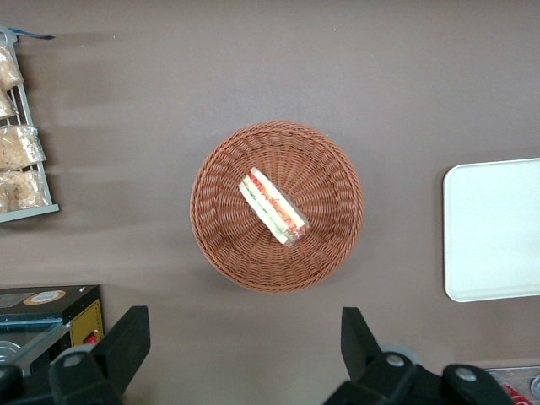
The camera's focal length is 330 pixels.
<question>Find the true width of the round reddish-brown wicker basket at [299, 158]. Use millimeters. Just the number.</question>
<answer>290</answer>
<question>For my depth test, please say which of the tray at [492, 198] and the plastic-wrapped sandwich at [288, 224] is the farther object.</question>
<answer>tray</answer>
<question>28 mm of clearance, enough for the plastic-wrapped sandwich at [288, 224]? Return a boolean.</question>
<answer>false</answer>
